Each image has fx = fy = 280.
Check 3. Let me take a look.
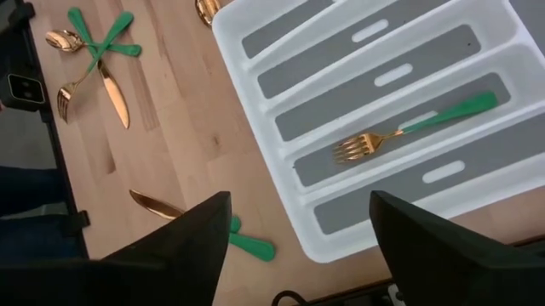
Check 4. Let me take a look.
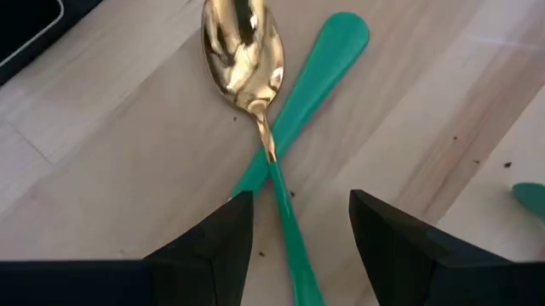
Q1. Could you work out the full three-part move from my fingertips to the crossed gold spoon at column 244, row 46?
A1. 2.3 centimeters left, 5.8 centimeters up, 2.6 centimeters forward

